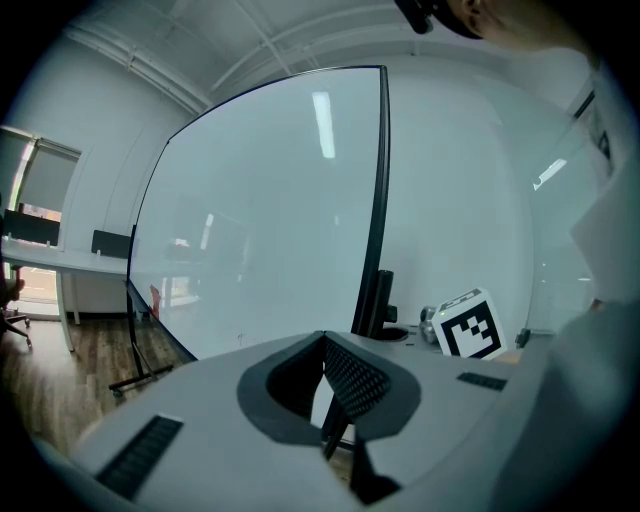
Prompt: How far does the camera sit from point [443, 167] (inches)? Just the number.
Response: 24.0

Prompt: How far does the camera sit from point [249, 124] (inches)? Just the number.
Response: 22.4

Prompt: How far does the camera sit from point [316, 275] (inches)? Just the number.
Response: 21.7

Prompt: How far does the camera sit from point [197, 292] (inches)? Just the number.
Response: 21.3

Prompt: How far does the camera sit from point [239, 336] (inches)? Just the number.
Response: 21.2

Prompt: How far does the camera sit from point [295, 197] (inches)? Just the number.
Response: 22.0

